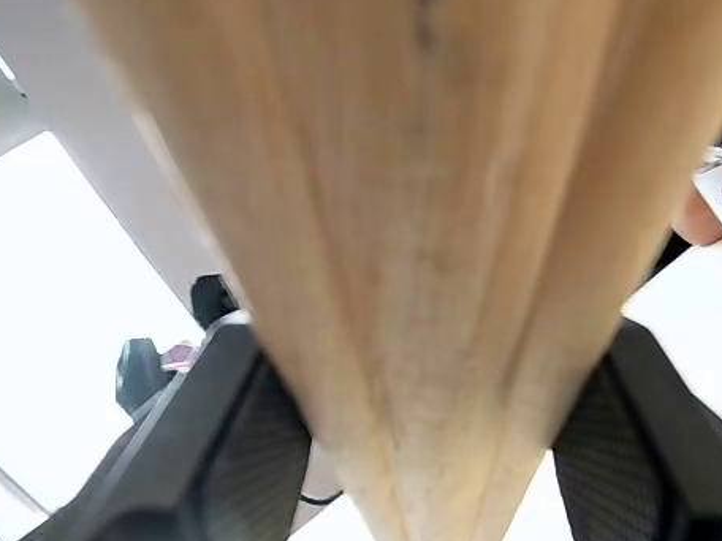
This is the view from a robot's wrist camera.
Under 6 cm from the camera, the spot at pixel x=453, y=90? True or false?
True

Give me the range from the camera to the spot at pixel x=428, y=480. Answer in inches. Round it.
Looks like 3 in.

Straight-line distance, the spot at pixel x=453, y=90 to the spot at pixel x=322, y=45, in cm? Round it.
I'd say 1 cm.

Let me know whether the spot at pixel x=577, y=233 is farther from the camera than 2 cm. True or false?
True

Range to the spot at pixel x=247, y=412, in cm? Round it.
About 6 cm from the camera.

